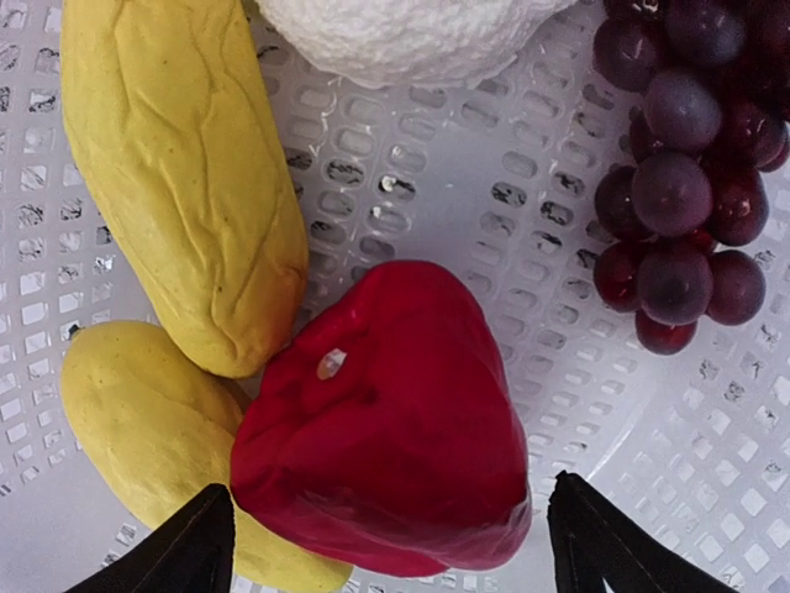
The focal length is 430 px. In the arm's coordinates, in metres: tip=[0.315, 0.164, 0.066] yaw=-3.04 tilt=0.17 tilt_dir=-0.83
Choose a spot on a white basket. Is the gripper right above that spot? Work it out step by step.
White basket: at (473, 182)
Where the gripper would land: (389, 509)
Error right in the image ≈ 0.020 m
Error up in the image ≈ 0.072 m
Image right, in the arm's axes = (cos(yaw), sin(yaw)) = (cos(-3.04), sin(-3.04)) = (-0.995, -0.101)
Image up, in the arm's axes = (-sin(yaw), cos(yaw)) = (0.101, -0.995)
Move = error right · image right + error up · image up = 0.020 · (-0.995, -0.101) + 0.072 · (0.101, -0.995) = (-0.013, -0.074) m
Target = tip + move = (0.315, 0.164) + (-0.013, -0.074) = (0.302, 0.090) m
Length of the move = √((-0.013)² + (-0.074)²) = 0.075 m
Lined up (within 0.02 m)? 0.075 ≥ 0.02, so no
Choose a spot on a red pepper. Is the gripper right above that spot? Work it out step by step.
Red pepper: at (385, 466)
Where the gripper would land: (389, 509)
Error right in the image ≈ 0.000 m
Error up in the image ≈ 0.024 m
Image right, in the arm's axes = (cos(yaw), sin(yaw)) = (cos(-3.04), sin(-3.04)) = (-0.995, -0.101)
Image up, in the arm's axes = (-sin(yaw), cos(yaw)) = (0.101, -0.995)
Move = error right · image right + error up · image up = 0.000 · (-0.995, -0.101) + 0.024 · (0.101, -0.995) = (0.002, -0.024) m
Target = tip + move = (0.315, 0.164) + (0.002, -0.024) = (0.317, 0.140) m
Length of the move = √(0.002² + (-0.024)²) = 0.024 m
Lined up (within 0.02 m)? 0.024 ≥ 0.02, so no
